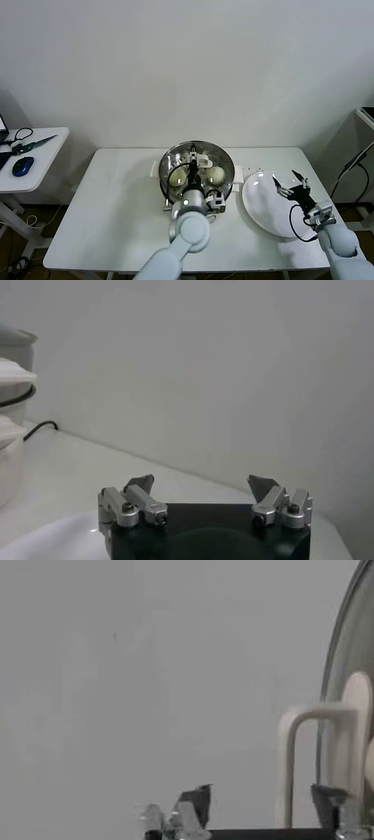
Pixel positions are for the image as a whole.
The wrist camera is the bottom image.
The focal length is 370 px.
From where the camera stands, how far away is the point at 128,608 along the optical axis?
0.515 metres

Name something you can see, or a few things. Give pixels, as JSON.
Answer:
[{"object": "cream handle", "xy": [287, 759]}]

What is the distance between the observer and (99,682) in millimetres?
530

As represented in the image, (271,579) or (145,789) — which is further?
(145,789)

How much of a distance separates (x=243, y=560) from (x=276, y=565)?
0.044 metres

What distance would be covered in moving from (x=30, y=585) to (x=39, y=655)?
9.5 centimetres

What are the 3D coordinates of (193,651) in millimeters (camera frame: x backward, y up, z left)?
(-509, 65, -11)

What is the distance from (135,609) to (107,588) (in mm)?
47

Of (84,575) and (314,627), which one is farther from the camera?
(84,575)

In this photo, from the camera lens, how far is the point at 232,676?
505 millimetres

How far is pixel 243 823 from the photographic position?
51.5 centimetres

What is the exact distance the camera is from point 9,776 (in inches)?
21.87

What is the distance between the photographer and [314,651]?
19.16 inches

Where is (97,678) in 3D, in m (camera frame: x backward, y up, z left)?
(-0.530, 0.029, 0.120)

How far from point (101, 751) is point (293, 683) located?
0.286 meters

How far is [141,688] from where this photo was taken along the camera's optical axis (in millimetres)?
522

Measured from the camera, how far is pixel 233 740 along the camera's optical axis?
51.0 cm

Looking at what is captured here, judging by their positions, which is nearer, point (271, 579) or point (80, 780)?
point (271, 579)
